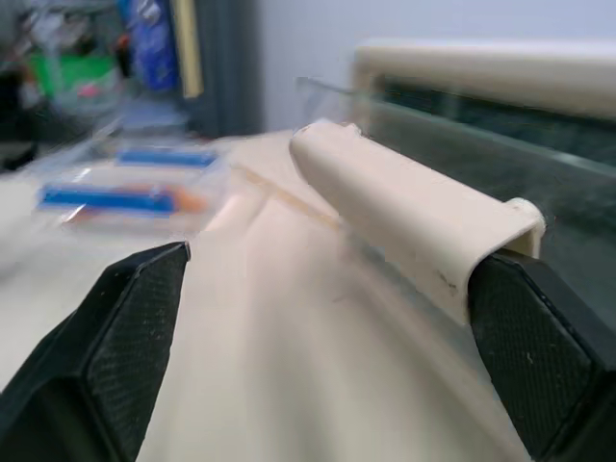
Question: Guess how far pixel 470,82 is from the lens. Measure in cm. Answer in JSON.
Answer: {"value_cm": 17.7}

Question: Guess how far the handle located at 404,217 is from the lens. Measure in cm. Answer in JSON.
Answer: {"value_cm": 10.3}

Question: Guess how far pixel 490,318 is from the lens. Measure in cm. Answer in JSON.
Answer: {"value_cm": 7.8}

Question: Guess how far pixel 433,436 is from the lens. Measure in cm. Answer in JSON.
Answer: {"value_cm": 20.4}

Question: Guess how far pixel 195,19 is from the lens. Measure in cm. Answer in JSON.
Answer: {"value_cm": 105.6}

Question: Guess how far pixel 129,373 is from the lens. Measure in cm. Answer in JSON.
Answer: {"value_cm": 6.6}

